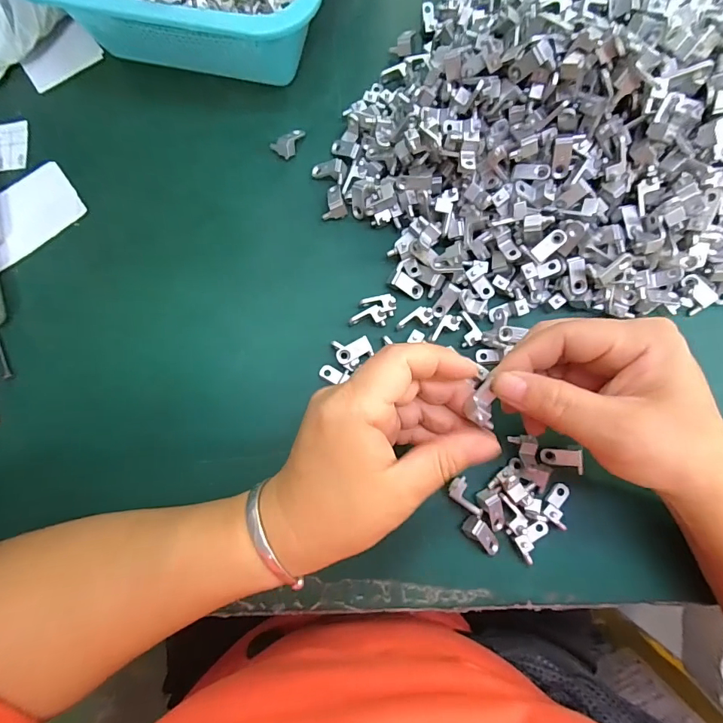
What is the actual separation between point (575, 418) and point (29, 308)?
0.34 metres

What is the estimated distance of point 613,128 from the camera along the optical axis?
24.0 centimetres

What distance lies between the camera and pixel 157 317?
28.1 cm

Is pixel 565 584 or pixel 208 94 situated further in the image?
pixel 208 94

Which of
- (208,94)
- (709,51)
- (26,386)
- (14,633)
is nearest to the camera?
(14,633)

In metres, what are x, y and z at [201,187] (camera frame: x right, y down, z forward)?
(-0.113, -0.123, 0.295)

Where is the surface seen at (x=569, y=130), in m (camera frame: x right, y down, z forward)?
(0.126, -0.140, 0.254)

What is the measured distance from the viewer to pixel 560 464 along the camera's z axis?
0.26 meters

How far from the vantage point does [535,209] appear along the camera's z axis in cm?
26.2

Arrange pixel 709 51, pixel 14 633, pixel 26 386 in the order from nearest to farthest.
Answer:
pixel 14 633, pixel 709 51, pixel 26 386

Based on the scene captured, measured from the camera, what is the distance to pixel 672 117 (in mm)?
231

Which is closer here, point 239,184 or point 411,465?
point 411,465

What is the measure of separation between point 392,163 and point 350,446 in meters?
0.20

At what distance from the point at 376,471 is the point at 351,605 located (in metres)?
0.12

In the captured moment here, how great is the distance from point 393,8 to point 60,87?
26.3cm

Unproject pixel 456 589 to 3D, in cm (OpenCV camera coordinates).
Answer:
(5.6, 13.5, 24.8)

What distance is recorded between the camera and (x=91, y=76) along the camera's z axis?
32.0 cm

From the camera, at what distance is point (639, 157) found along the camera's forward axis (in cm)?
24.3

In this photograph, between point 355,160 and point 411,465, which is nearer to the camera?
point 411,465

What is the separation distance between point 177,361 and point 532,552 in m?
0.25

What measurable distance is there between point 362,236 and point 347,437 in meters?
0.17

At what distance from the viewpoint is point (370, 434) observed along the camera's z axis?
0.18m

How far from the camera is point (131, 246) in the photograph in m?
0.29
